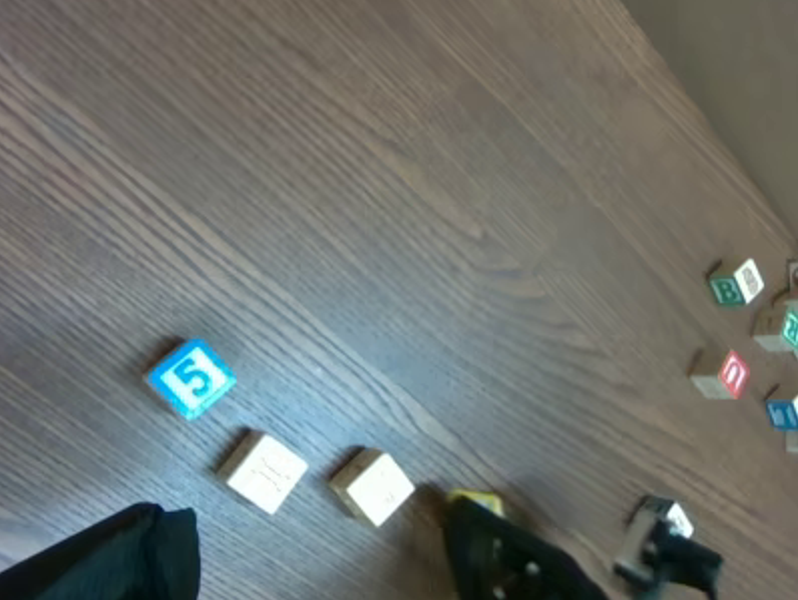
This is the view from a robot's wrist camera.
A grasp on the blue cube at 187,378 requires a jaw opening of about 3.1 centimeters.
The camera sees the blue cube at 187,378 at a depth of 31.2 centimeters.
